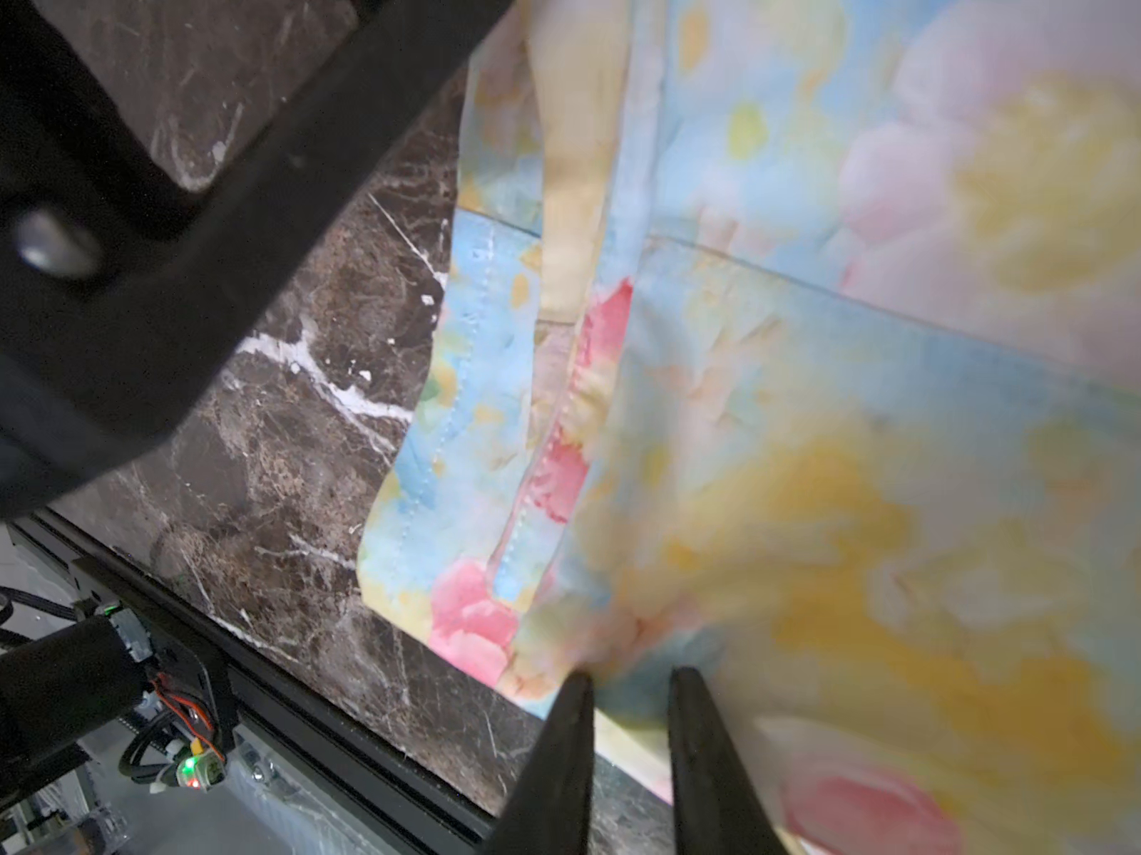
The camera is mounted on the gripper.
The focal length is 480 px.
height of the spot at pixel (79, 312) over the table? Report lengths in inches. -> 3
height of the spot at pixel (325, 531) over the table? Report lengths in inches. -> 0
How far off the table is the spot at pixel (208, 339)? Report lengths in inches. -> 3
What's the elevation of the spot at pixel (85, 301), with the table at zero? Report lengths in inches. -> 3
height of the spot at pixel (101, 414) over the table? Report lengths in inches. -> 3
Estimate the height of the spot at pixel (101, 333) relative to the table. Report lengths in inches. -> 3
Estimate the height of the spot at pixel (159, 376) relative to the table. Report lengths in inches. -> 3
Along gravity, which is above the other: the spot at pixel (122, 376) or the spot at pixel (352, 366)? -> spot at pixel (122, 376)
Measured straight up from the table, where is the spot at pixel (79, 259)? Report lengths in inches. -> 3
